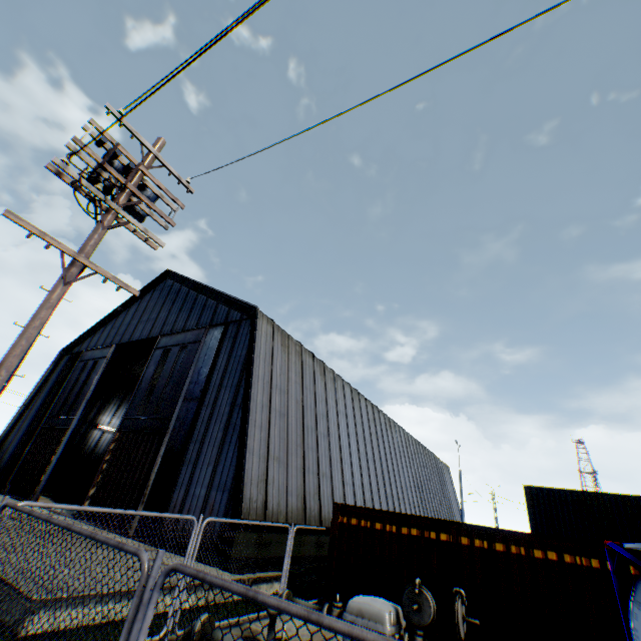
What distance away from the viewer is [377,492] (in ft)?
75.0

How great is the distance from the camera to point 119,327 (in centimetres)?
2575

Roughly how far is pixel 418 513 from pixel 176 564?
107 feet

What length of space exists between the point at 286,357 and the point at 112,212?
41.3 feet

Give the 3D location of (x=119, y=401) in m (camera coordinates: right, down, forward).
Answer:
(-20.44, 8.21, 32.62)

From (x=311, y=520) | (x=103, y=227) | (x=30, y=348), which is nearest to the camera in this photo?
(x=30, y=348)

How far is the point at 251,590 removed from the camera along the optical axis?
226cm

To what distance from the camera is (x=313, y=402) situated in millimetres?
19188

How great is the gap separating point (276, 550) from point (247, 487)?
2987 millimetres

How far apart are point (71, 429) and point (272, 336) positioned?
1551cm

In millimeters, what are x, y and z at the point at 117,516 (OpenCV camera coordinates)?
(-9418, 9092, 14883)

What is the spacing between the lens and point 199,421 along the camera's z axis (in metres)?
15.5

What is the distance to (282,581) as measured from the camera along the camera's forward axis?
9.30 m

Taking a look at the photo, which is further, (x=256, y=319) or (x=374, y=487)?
(x=374, y=487)

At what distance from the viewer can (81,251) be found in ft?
19.7

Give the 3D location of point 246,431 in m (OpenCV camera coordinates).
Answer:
(-3.04, 4.57, 13.23)

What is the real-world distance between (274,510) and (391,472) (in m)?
16.5

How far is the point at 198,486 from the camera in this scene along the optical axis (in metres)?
13.5

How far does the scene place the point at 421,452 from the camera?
126ft

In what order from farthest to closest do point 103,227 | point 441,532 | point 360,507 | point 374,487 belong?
point 374,487 > point 360,507 > point 441,532 > point 103,227

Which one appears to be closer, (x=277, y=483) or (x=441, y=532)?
(x=441, y=532)

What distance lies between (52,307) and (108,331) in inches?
971

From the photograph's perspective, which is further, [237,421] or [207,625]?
[237,421]
